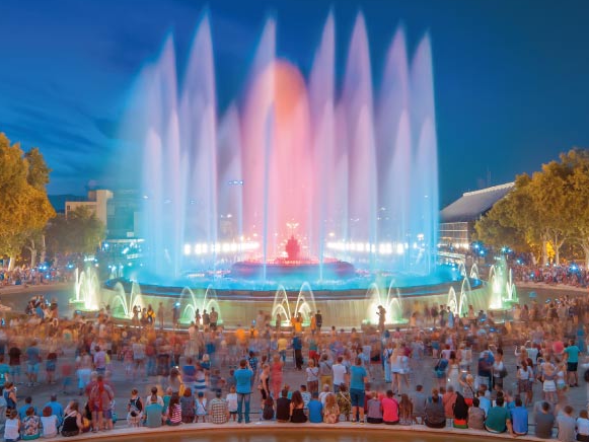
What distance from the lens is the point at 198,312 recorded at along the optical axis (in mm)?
29268

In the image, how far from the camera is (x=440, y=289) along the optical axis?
1410 inches

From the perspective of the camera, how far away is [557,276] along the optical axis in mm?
55788

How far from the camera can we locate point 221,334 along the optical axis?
1024 inches

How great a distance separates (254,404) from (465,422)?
6.16m

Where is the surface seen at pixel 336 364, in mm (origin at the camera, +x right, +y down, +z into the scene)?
(1151, 3965, 18116)

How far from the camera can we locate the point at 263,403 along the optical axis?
17.2 m

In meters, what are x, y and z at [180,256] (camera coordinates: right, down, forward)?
(-9.10, 2.84, 51.58)

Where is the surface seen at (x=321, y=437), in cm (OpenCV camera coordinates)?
(62, 490, 1490)

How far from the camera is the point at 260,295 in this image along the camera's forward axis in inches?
1274

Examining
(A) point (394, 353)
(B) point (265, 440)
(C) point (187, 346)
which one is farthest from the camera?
(C) point (187, 346)

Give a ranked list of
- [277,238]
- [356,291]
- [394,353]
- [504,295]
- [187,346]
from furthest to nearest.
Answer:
[277,238]
[504,295]
[356,291]
[187,346]
[394,353]

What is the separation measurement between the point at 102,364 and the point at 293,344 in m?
6.56

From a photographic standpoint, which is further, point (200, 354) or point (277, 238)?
point (277, 238)

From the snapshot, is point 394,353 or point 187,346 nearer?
point 394,353

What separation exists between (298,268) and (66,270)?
30.3m

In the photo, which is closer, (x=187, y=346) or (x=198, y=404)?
(x=198, y=404)

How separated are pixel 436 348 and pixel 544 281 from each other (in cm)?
3543

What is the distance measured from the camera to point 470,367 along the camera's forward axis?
70.2ft

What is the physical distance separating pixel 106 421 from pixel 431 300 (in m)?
22.8

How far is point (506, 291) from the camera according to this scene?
45.2 metres

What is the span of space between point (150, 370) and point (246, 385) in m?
6.58

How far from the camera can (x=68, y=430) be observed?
14683mm
